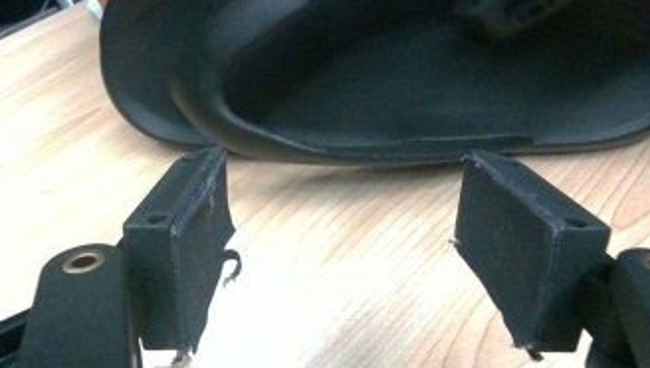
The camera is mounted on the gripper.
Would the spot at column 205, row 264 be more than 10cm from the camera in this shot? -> no
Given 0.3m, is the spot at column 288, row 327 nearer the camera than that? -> yes
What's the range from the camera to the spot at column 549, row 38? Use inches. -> about 7.6in
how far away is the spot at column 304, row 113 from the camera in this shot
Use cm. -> about 19.8cm
